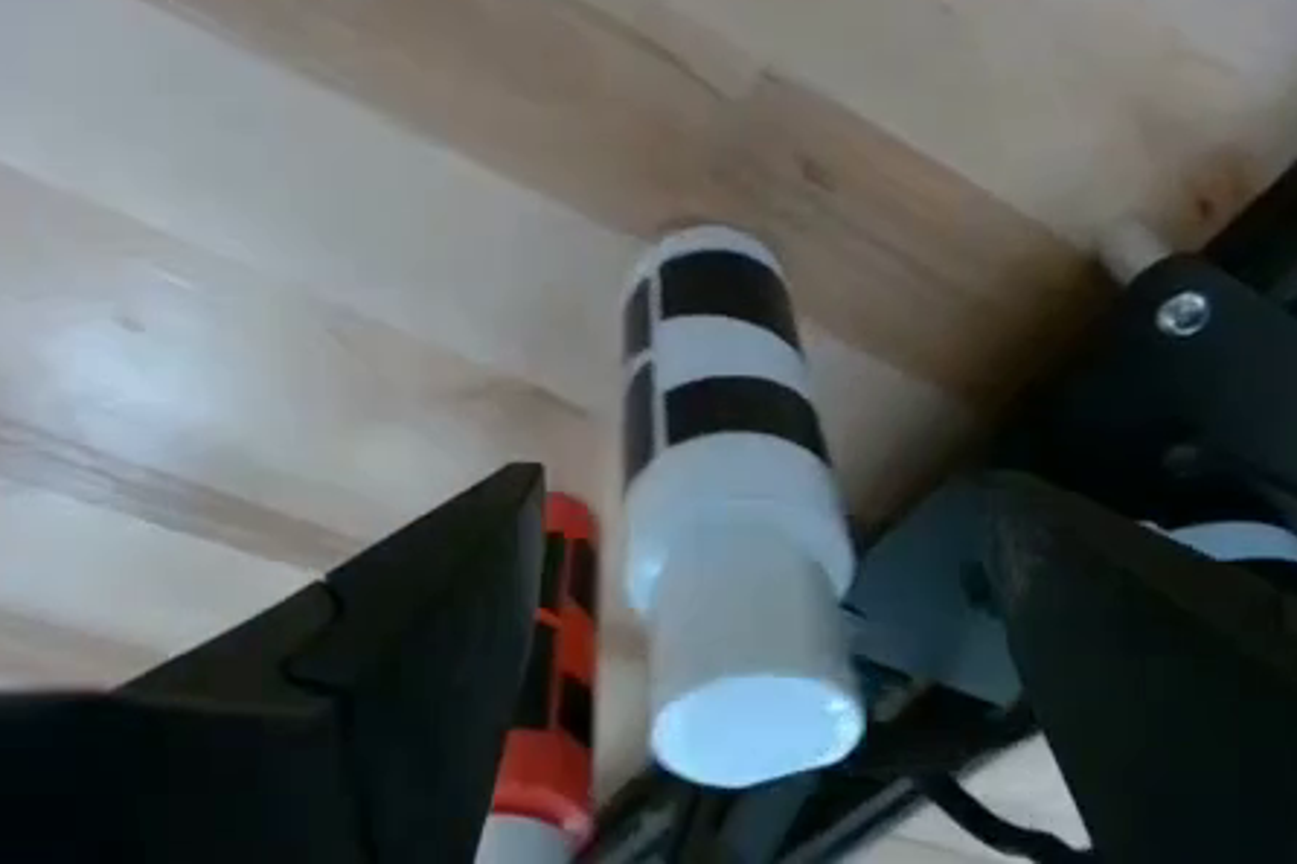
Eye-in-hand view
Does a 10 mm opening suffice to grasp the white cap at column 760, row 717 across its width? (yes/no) No
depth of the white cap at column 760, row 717 Somewhere near 4.7 in.
